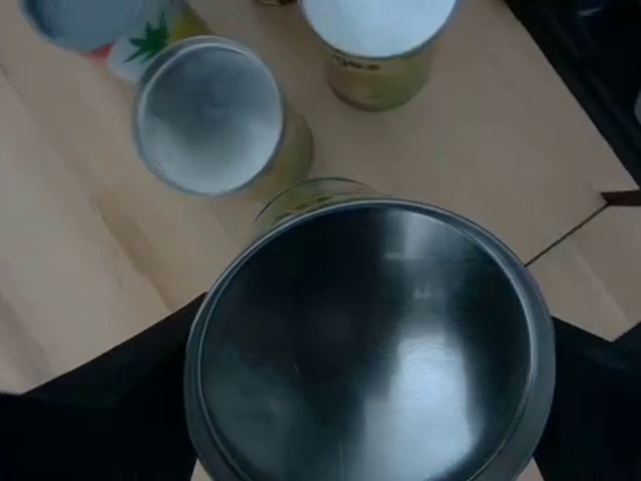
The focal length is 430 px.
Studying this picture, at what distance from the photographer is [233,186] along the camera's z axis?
188mm

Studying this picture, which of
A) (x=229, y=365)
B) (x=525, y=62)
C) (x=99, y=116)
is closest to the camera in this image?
(x=229, y=365)

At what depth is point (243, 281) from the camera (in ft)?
0.246

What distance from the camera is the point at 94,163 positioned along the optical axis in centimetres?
34.4

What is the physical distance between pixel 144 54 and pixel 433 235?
0.677ft

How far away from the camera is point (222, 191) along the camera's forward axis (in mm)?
189

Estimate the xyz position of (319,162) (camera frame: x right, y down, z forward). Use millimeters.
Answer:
(0, -50, 280)

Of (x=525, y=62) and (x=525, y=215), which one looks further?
(x=525, y=62)

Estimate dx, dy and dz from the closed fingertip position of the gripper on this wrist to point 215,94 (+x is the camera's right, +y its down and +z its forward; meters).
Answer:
(-0.058, -0.084, 0.079)

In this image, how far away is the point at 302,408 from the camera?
0.267ft

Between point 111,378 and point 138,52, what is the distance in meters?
0.204

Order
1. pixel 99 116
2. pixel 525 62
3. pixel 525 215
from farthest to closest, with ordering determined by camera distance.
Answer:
pixel 99 116 > pixel 525 62 > pixel 525 215

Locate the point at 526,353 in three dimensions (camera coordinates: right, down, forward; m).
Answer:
(0.038, 0.021, 0.078)

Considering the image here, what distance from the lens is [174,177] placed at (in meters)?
0.191

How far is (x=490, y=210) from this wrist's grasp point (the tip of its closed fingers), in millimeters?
190

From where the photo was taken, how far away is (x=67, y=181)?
1.141 ft

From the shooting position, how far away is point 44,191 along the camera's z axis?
0.351 meters

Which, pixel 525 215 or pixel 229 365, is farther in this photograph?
pixel 525 215

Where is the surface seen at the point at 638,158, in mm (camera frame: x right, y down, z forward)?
(222, -57, 295)

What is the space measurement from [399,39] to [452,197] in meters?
0.121

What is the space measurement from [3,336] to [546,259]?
438mm

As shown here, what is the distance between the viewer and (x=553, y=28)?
292mm

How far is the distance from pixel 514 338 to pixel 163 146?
0.165m

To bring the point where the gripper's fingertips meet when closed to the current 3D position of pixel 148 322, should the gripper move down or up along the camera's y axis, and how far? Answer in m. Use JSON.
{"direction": "down", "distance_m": 0.046}

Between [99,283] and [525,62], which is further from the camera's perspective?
[99,283]

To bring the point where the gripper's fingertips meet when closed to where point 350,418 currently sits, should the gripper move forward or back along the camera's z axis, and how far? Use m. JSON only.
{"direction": "back", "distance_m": 0.027}

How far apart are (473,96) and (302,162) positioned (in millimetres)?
116
